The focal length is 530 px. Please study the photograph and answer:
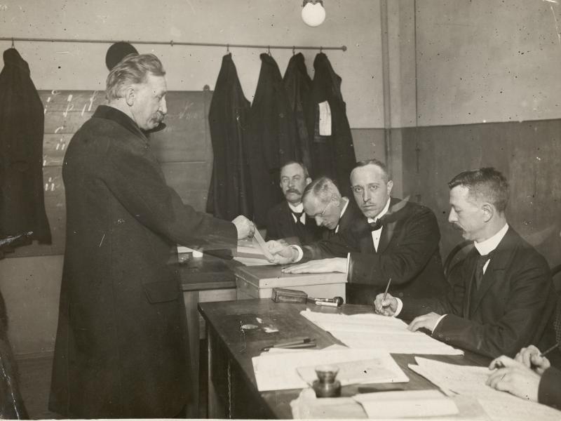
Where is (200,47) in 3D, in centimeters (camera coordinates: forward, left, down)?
(460, 70, -142)

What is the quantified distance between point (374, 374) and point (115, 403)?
114 cm

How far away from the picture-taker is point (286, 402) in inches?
50.0

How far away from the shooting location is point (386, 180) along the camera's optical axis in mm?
2879

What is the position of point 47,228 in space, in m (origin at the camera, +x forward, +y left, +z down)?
(4.30, 1.90, 0.15)

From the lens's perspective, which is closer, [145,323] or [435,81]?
[145,323]

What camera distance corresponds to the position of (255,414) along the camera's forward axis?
62.8 inches

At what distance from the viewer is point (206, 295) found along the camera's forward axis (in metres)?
3.28

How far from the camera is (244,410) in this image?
1709 mm

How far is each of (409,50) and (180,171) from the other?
232cm

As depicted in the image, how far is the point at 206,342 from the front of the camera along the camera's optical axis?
93.1 inches

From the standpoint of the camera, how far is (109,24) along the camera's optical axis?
171 inches

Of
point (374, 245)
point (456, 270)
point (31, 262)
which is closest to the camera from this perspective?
point (456, 270)

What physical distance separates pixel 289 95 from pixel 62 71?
188 cm

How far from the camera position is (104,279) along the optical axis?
2020 mm

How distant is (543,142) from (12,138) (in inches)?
147

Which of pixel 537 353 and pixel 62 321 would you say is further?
pixel 62 321

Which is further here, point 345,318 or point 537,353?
point 345,318

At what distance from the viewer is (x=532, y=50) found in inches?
118

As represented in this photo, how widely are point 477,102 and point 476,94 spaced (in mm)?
60

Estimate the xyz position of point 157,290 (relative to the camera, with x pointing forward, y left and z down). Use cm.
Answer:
(205, 48, 31)

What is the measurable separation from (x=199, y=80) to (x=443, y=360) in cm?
363

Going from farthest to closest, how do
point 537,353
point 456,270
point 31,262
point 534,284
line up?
point 31,262, point 456,270, point 534,284, point 537,353
